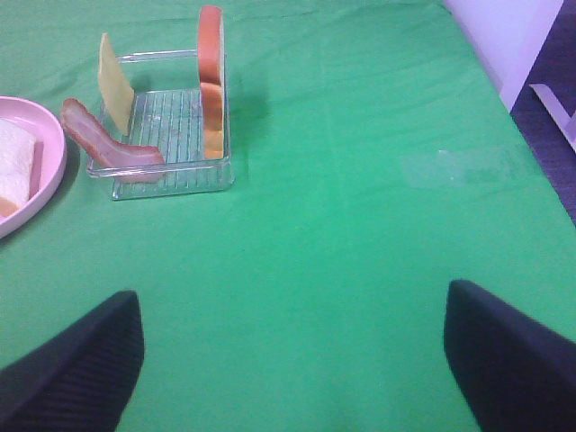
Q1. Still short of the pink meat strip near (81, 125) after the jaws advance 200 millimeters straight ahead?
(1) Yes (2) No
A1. 1

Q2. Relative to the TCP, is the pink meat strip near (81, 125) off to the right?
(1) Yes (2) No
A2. 2

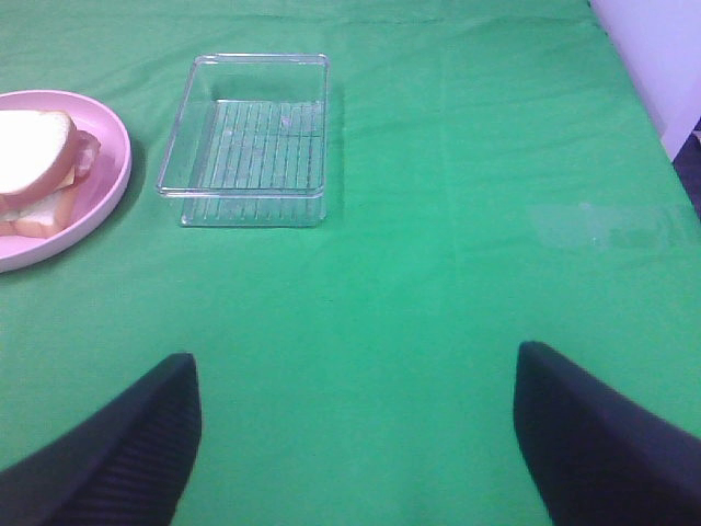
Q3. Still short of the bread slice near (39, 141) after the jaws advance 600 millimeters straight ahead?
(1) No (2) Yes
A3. 1

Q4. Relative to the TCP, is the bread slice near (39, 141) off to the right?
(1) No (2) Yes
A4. 1

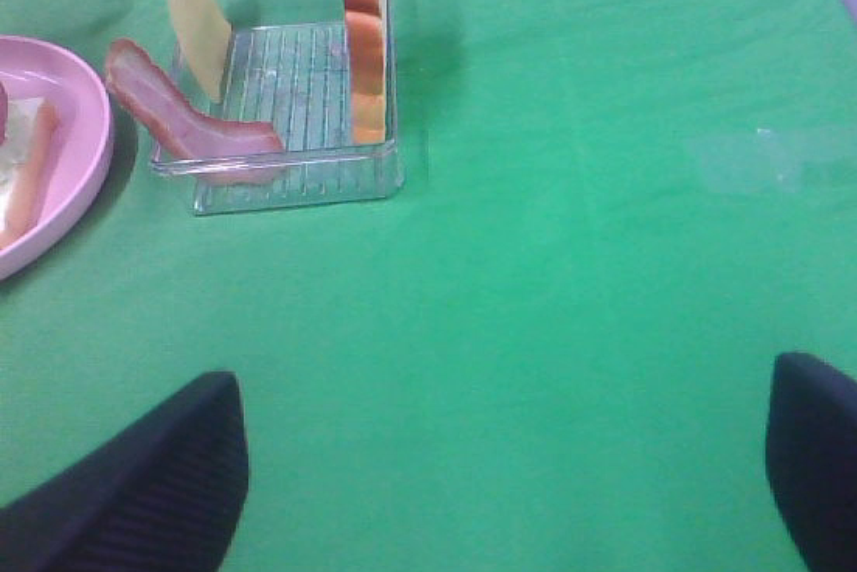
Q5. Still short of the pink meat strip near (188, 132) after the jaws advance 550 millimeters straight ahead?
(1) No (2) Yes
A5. 1

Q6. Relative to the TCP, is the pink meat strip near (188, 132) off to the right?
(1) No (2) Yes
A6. 1

